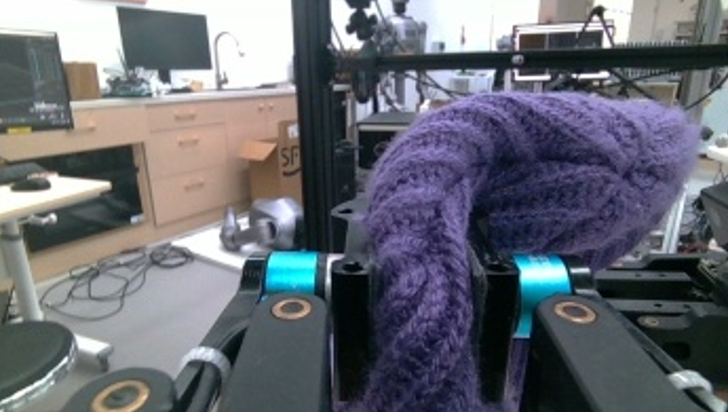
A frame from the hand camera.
**If you stretched a string from the surface at (x=112, y=15) straight to the surface at (x=117, y=163), how long would it be?**
About 1.07 meters, straight-line.

**How far is the surface at (x=117, y=163) from where the picture was taken?**
2.52 meters, roughly.

**Depth estimate for the surface at (x=220, y=189), please.**
I'd say 3.08 meters.

**Check the photo: how much farther is the surface at (x=112, y=15) than the surface at (x=342, y=347)?**
Estimated 2.82 meters.

**Hey, which is nearer the camera, the surface at (x=317, y=36) or the surface at (x=490, y=108)?**
The surface at (x=490, y=108) is nearer.

**How far away does the surface at (x=433, y=269) sit from the point where this was shot?**
The camera is 0.08 meters from the surface at (x=433, y=269).

